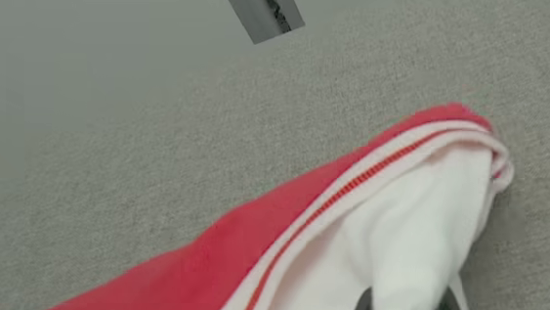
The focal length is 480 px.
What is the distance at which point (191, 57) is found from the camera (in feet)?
2.11

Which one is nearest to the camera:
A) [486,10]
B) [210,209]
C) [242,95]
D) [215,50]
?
[210,209]

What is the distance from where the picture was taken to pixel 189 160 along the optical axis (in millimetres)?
232

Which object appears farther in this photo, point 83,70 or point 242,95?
point 83,70

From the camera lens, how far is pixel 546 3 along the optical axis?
0.21 metres

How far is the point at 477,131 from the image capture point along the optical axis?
11.9 centimetres

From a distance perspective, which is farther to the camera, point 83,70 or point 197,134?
point 83,70

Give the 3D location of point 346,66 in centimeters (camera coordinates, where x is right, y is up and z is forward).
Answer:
(3.4, 4.2, 24.2)

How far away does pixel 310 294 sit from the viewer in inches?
5.03

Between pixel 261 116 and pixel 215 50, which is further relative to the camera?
pixel 215 50

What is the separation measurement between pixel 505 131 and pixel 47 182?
0.23 meters

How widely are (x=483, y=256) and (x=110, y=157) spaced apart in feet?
0.66

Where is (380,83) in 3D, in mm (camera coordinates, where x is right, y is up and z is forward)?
(45, 31, 213)

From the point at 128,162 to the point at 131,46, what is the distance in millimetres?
413

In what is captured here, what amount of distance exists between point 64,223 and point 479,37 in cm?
19.8

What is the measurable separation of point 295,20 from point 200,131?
40.0 centimetres

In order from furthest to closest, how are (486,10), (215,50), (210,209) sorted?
(215,50)
(486,10)
(210,209)

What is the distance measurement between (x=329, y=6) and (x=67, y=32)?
0.953ft

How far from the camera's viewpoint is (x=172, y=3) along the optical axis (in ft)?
2.00

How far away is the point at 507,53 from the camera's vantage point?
0.19 m

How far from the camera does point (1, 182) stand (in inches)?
12.32

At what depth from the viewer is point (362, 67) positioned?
0.764ft

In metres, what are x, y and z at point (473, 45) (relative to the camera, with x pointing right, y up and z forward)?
(0.084, 0.048, 0.207)
